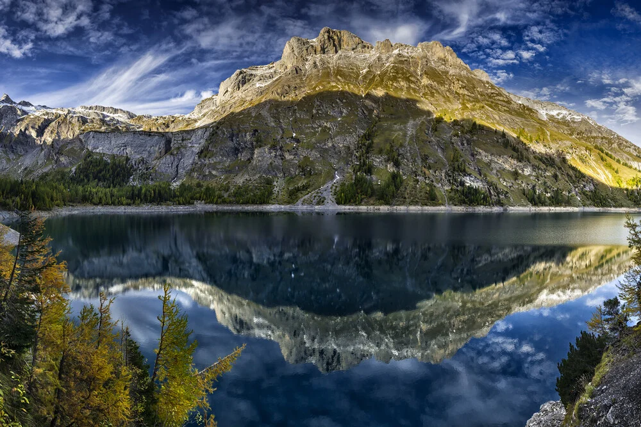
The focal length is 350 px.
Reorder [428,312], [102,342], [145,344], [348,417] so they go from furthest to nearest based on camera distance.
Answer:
[428,312], [145,344], [348,417], [102,342]

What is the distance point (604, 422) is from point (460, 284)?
40410mm

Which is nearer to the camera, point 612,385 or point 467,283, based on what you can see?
point 612,385

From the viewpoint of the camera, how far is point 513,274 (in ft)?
182

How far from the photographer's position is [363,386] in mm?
24078

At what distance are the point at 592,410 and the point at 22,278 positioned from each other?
856 inches

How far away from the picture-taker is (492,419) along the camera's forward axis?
20562 millimetres

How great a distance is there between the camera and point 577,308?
40.7 metres

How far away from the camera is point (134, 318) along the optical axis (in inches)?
1455

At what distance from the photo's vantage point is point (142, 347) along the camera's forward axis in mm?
28656

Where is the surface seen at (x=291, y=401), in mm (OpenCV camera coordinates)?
(-1865, 12050, 22219)

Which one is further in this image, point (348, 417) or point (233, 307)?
point (233, 307)

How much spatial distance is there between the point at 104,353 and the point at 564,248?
89.4 meters

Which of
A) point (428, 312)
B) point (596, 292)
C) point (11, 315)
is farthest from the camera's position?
point (596, 292)

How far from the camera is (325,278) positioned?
53.4m

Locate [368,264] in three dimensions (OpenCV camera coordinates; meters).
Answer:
(8.73, 9.13, 62.66)

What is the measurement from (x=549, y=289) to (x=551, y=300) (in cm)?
499

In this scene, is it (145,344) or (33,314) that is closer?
(33,314)

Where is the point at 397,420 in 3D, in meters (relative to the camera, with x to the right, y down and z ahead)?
(4.48, 12.15, 20.33)

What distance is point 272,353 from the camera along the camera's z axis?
29.2m

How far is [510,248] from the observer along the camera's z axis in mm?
77688

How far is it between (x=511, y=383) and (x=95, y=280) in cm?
5512

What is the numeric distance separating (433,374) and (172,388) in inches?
749
